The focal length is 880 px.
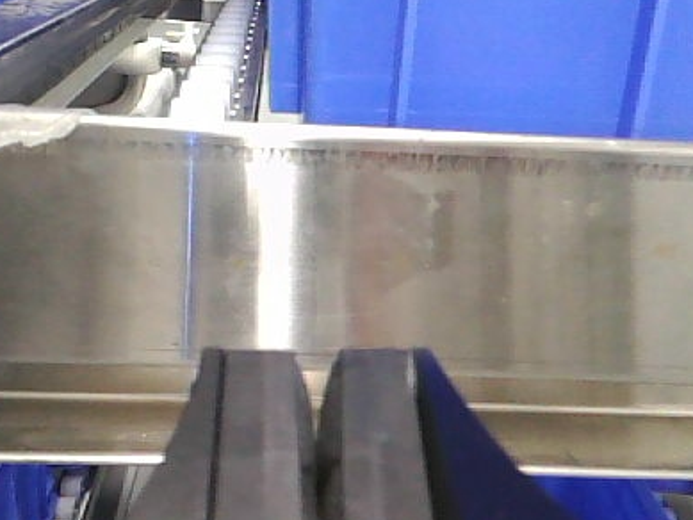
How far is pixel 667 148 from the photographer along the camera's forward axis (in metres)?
0.222

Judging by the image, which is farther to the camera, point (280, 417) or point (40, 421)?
point (40, 421)

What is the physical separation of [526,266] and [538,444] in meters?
0.055

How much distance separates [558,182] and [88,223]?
0.391 ft

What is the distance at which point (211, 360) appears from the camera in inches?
4.32

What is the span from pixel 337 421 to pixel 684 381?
0.551 ft

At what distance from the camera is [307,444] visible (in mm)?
99

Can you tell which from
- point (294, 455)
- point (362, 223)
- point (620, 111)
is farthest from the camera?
point (620, 111)

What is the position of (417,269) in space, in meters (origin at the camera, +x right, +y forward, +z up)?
(0.018, 0.222, -0.002)

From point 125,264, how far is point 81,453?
61 mm

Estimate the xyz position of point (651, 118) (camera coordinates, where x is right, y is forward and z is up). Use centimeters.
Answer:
(8.7, 25.5, 4.1)

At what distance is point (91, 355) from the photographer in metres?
0.222

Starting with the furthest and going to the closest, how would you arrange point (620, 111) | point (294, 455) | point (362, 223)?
point (620, 111) → point (362, 223) → point (294, 455)

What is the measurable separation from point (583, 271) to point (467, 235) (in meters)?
0.033

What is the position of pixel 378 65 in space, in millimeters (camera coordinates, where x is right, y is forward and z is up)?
(9, 248, 55)

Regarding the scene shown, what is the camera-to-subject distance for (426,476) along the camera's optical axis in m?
0.094

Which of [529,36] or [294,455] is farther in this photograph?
[529,36]

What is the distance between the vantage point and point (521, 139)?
8.67 inches

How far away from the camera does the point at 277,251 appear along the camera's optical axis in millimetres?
226

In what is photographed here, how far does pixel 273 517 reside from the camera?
85 mm

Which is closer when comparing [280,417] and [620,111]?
[280,417]

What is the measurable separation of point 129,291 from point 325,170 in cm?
5.7

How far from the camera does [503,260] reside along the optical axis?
22.6 cm
